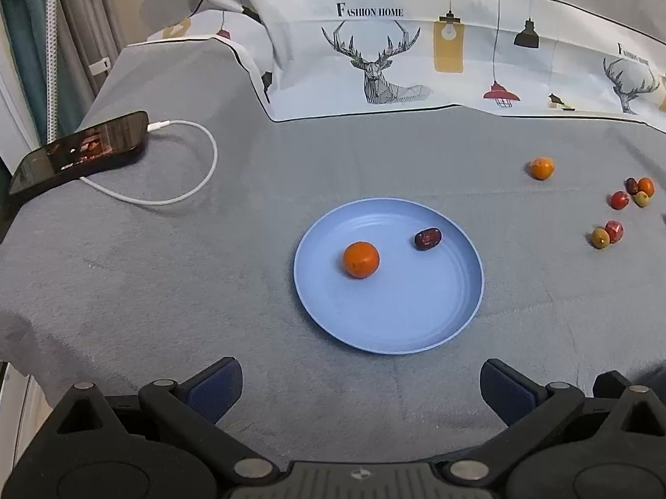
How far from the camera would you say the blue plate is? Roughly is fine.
About 0.38 m
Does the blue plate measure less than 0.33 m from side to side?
Yes
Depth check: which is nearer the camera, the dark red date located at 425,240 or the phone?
The phone
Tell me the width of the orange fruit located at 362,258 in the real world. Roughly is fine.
About 0.04 m
